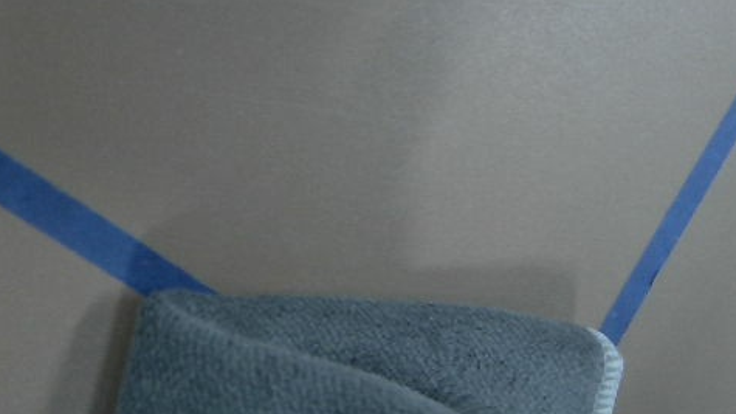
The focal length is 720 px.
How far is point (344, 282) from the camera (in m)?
0.20
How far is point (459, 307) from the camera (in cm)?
20.8
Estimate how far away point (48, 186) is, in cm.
17.4
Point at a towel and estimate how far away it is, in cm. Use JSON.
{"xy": [265, 388], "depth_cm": 17.0}
